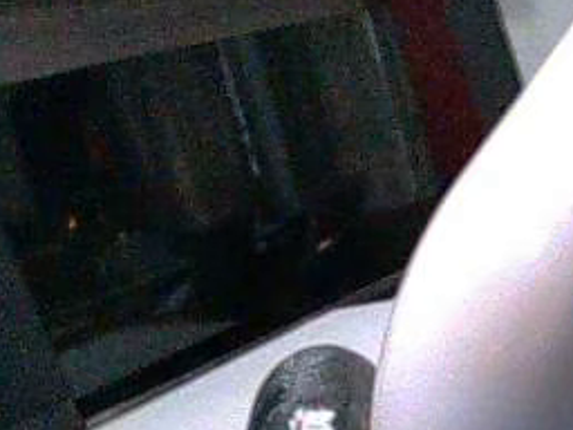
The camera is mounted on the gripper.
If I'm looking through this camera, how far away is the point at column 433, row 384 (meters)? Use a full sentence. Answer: From where the picture was taken, the point at column 433, row 384 is about 0.064 meters away.
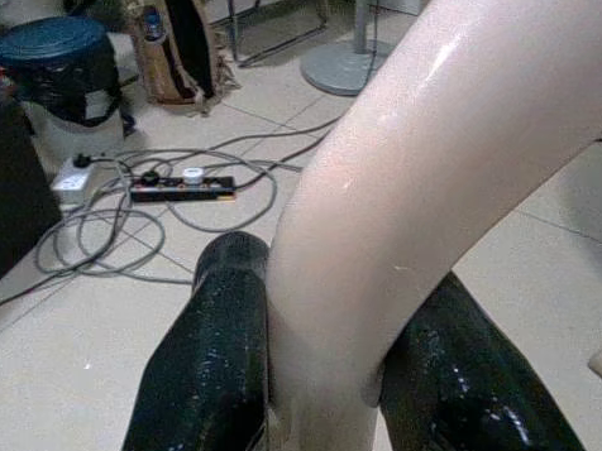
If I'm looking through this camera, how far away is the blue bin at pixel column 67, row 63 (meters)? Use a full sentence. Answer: From where the picture was taken, the blue bin at pixel column 67, row 63 is about 0.996 meters away.
